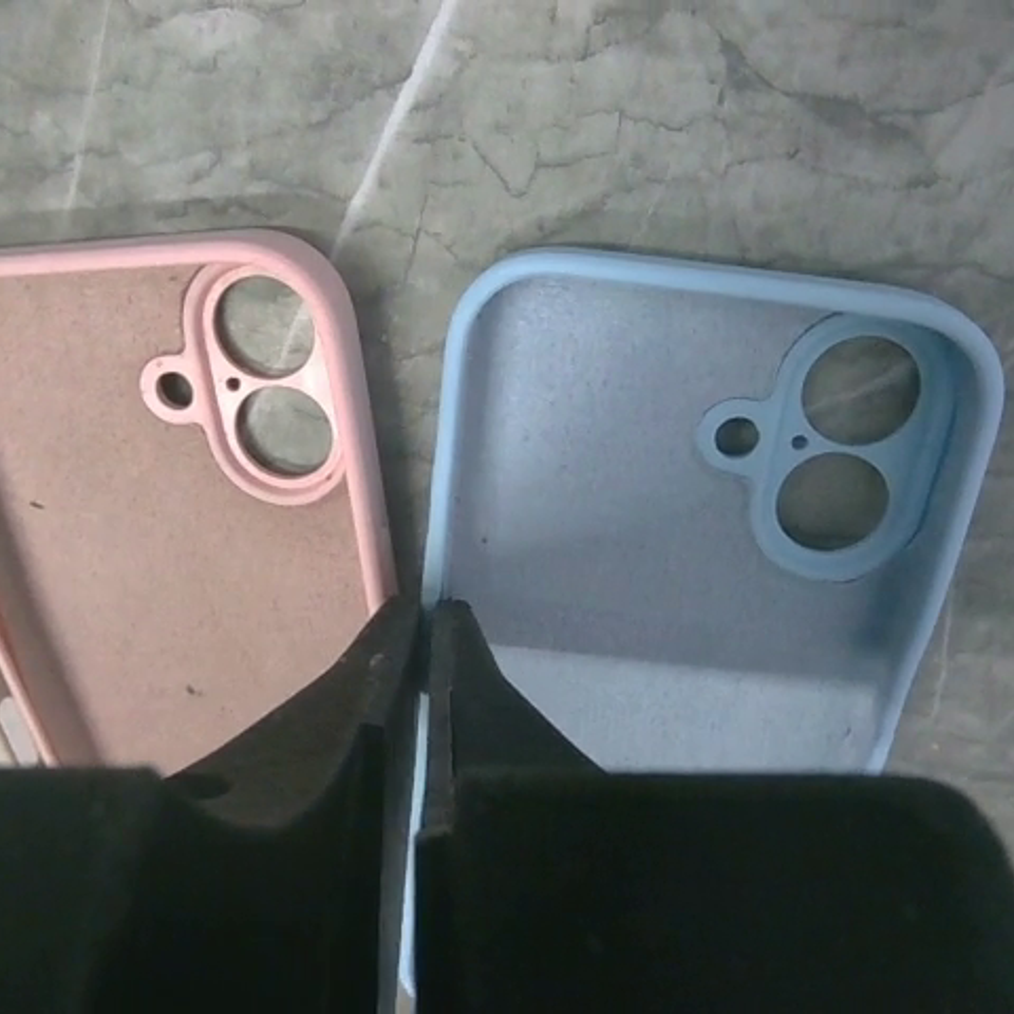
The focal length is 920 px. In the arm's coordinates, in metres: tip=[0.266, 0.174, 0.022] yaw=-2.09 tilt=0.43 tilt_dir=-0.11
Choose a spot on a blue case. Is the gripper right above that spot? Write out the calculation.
Blue case: at (647, 550)
Spot straight below the gripper: (442, 572)
Error right in the image ≈ 0.034 m
Error up in the image ≈ 0.010 m
Image right, in the arm's axes = (cos(yaw), sin(yaw)) = (cos(-2.09), sin(-2.09)) = (-0.496, -0.868)
Image up, in the arm's axes = (-sin(yaw), cos(yaw)) = (0.868, -0.496)
Move = error right × image right + error up × image up = 0.034 × (-0.496, -0.868) + 0.010 × (0.868, -0.496) = (-0.008, -0.034) m
New position = tip + move = (0.266, 0.174) + (-0.008, -0.034) = (0.258, 0.140) m
Length of the move = √((-0.008)² + (-0.034)²) = 0.035 m
Lined up (within 0.02 m)? 0.035 ≥ 0.02, so no
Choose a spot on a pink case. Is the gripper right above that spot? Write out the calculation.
Pink case: at (119, 529)
Spot straight below the gripper: (442, 572)
Error right in the image ≈ -0.059 m
Error up in the image ≈ 0.006 m
Image right, in the arm's axes = (cos(yaw), sin(yaw)) = (cos(-2.09), sin(-2.09)) = (-0.496, -0.868)
Image up, in the arm's axes = (-sin(yaw), cos(yaw)) = (0.868, -0.496)
Move = error right × image right + error up × image up = -0.059 × (-0.496, -0.868) + 0.006 × (0.868, -0.496) = (0.034, 0.048) m
New position = tip + move = (0.266, 0.174) + (0.034, 0.048) = (0.300, 0.222) m
Length of the move = √(0.034² + 0.048²) = 0.059 m
Lined up (within 0.02 m)? 0.059 ≥ 0.02, so no
